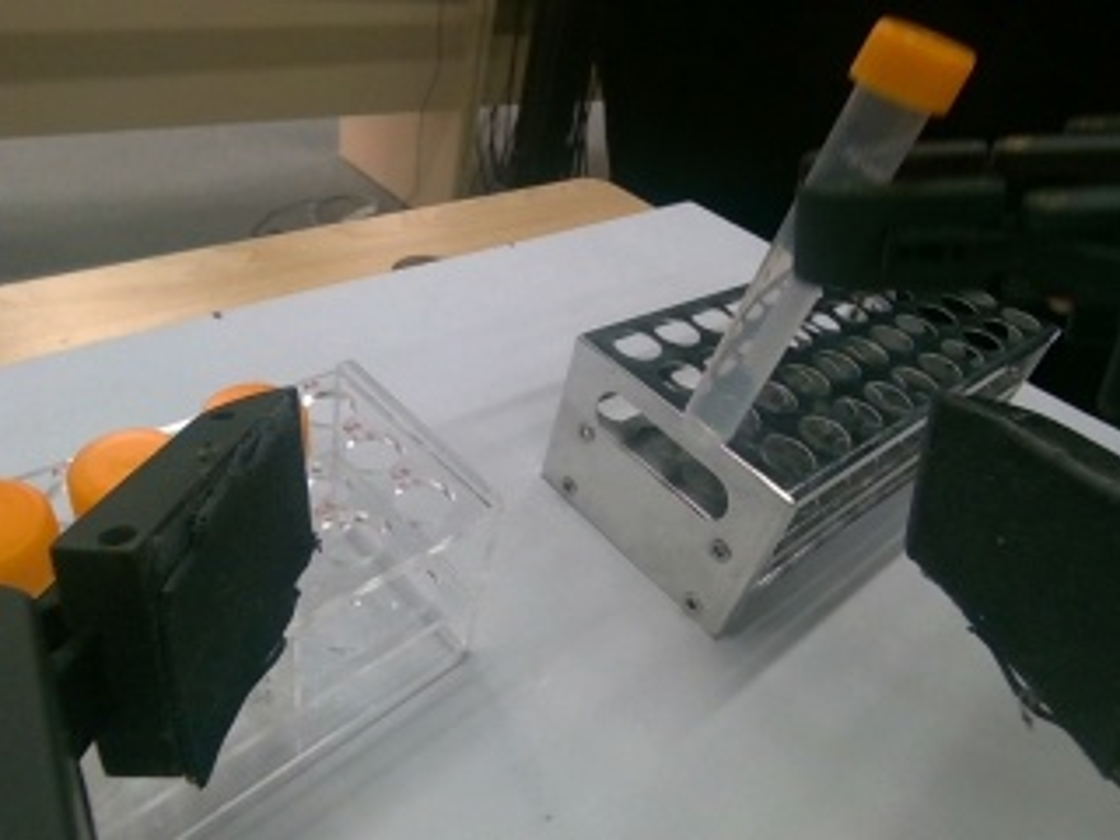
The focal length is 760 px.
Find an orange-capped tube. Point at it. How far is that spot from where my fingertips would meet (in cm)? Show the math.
Where the fingertips would meet: at (598, 433), depth ≈ 11.2 cm
Orange-capped tube: at (117, 449), depth ≈ 13.5 cm
Forward = object depth − fingertip depth = 13.5 − 11.2 = 2.3 cm
Right of the fingertips ≈ -8.4 cm
Down from the fingertips ≈ 0.3 cm
Distance = √(forward² + right² + down²) = √(2.3² + (-8.4)² + 0.3²) = 8.7 cm
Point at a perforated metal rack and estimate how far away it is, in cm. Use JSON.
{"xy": [715, 512], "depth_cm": 26.8}
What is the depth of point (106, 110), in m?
1.329
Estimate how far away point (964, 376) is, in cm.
31.8
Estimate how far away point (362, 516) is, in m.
0.204
